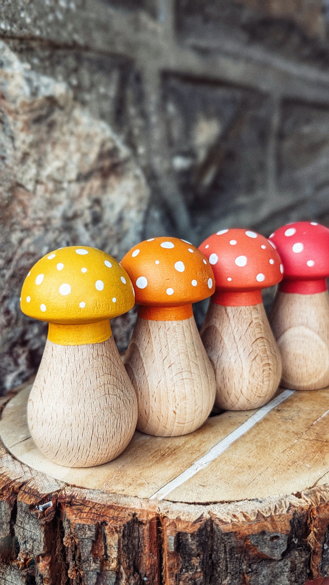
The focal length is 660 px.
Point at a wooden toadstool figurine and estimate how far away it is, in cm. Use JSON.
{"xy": [80, 358], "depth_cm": 21.1}
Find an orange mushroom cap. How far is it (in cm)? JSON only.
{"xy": [167, 278], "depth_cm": 21.7}
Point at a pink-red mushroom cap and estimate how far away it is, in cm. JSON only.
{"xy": [241, 266], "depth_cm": 23.6}
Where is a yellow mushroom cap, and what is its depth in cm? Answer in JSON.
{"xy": [77, 288], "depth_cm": 19.9}
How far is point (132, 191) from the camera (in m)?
0.319
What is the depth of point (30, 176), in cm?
28.0
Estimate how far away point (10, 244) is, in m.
0.277
